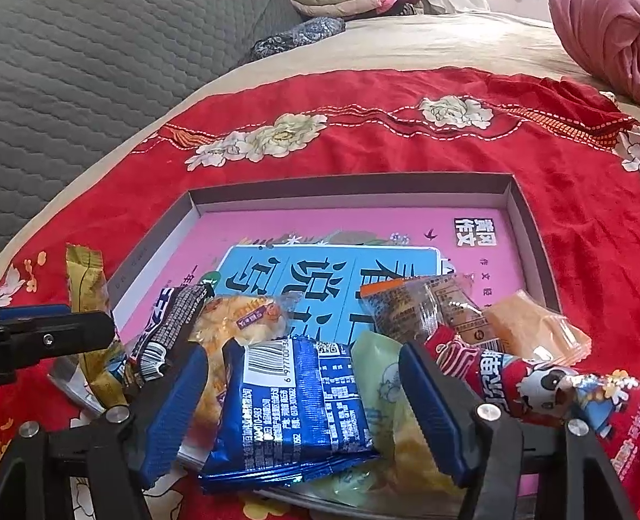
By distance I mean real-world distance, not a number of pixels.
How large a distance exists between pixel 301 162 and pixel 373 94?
0.20 meters

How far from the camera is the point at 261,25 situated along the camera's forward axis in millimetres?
1138

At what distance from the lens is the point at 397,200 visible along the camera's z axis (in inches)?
10.27

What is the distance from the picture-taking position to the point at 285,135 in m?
0.41

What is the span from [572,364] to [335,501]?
4.34 inches

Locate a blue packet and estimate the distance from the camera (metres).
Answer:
(293, 405), 0.119 metres

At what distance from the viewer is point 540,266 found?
0.532ft

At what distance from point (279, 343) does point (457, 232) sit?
15.9 centimetres

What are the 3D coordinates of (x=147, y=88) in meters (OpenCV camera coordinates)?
(-0.466, -0.471, 0.733)

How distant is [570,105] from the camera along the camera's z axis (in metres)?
0.29

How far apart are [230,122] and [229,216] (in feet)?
0.93

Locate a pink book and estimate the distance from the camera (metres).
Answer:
(363,232), 0.252 metres

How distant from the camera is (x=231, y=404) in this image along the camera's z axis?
11.5cm

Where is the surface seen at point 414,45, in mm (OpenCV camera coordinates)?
(249, -549, 706)

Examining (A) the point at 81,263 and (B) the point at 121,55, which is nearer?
(A) the point at 81,263

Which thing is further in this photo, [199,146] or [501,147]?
[199,146]

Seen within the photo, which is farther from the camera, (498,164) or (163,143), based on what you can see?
(163,143)

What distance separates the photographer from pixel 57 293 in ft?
0.94

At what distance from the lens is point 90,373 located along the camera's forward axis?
148mm
